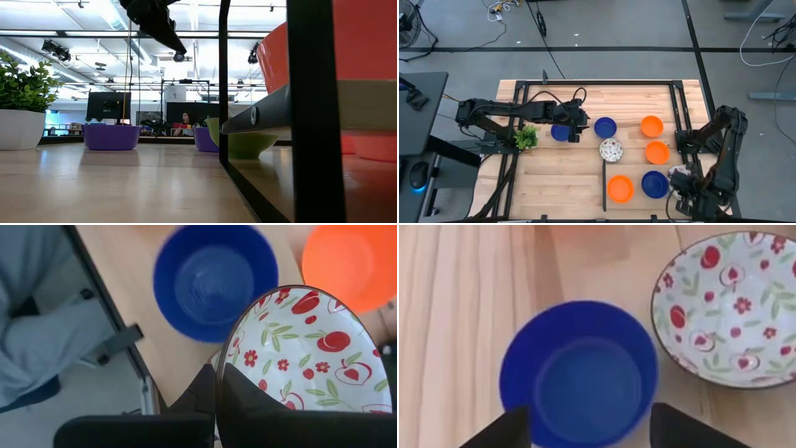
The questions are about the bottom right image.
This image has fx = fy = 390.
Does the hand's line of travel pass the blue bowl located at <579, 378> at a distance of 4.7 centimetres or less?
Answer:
no
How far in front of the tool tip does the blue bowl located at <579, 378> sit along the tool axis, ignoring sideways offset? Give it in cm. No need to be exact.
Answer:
Approx. 21 centimetres.
